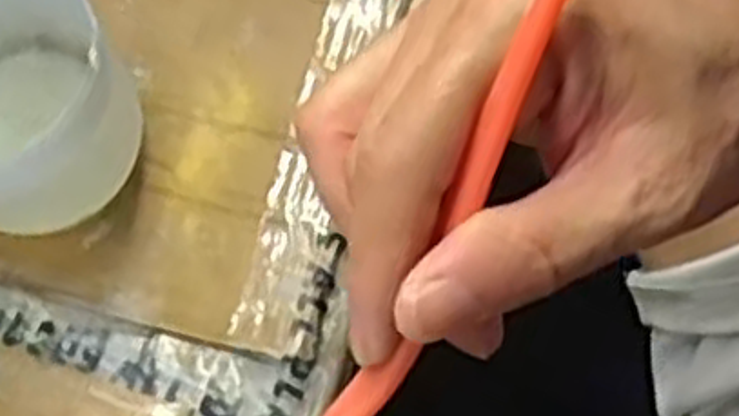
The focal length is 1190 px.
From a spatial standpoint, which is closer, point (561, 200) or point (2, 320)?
point (561, 200)

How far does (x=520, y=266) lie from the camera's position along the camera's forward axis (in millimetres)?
252

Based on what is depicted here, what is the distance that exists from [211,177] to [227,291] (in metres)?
0.053

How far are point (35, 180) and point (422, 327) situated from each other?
0.813 ft

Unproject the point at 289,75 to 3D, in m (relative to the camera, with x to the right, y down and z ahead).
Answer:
(-0.036, -0.059, 0.529)

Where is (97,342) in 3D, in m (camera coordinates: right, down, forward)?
(-0.115, 0.056, 0.499)

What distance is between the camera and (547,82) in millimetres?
255

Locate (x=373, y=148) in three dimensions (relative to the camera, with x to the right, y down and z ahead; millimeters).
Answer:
(1, -13, 258)

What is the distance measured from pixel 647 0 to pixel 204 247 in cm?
28.4

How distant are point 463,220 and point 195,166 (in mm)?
282

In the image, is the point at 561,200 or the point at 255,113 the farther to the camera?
the point at 255,113

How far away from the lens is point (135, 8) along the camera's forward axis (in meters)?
0.540

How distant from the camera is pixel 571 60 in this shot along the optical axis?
0.250m

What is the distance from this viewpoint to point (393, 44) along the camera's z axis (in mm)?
288

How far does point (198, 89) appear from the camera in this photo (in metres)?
0.530

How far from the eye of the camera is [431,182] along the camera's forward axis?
25.4cm

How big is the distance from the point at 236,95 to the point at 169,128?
3.3 cm

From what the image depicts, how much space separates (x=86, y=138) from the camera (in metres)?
0.456

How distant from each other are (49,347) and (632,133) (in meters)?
0.316

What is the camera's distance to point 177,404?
1.604ft
